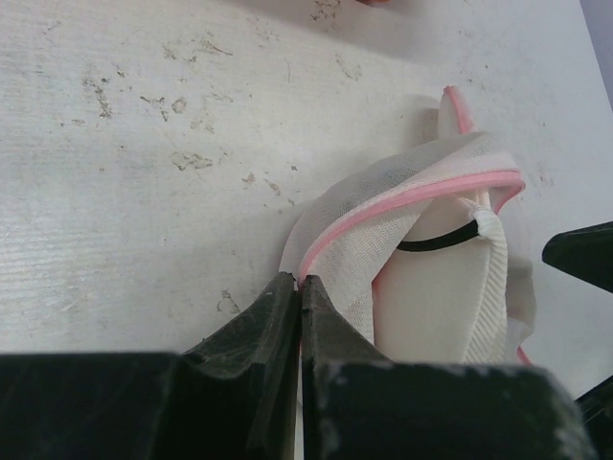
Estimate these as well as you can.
Query: Estimate depth: the spot at x=177, y=182. Tell me briefly.
Result: Depth: 22.0 cm.
Query: whether the spot at x=470, y=224 is farther from the viewer than the spot at x=571, y=62
Reply YES or NO.
Result: NO
Query: Is the spot at x=393, y=190 more than 30 cm from where the picture was taken? Reply YES or NO.
Result: NO
Query: The spot at x=336, y=200 and the spot at x=578, y=70: which one is nearer to the camera? Answer in a sentence.
Result: The spot at x=336, y=200 is in front.
Query: At what distance from the camera does the spot at x=473, y=307 appear? Answer in a sentence.
Result: The camera is 16.2 cm from the spot at x=473, y=307.
Query: Distance of the spot at x=578, y=70 relative to the spot at x=393, y=190? Answer in a sentence.
Result: It comes to 56.0 cm.
